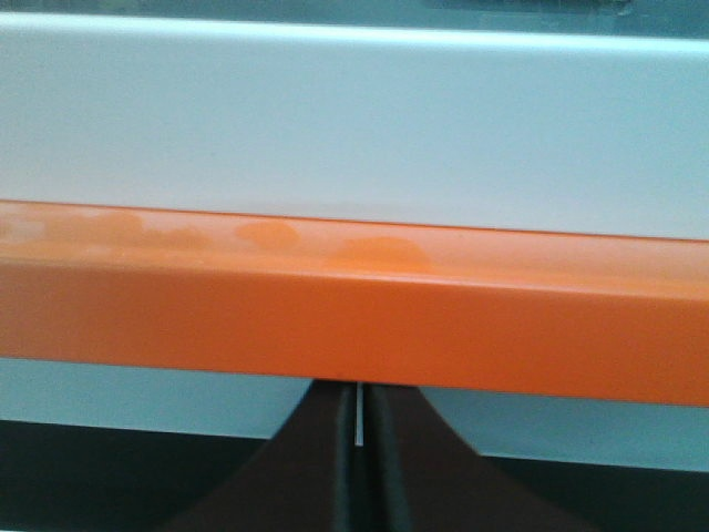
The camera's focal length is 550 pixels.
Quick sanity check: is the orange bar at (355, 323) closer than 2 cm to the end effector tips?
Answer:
no
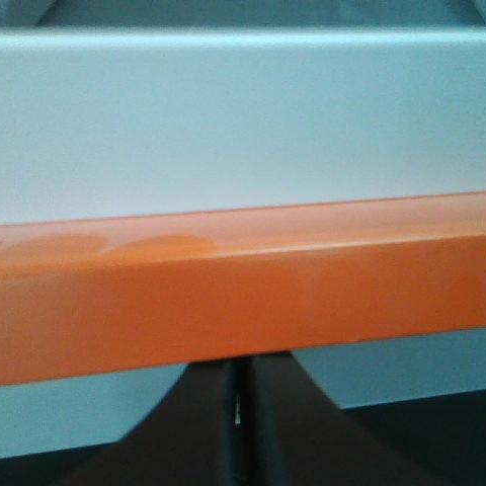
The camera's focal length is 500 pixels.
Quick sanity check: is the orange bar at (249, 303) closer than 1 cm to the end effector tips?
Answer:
no
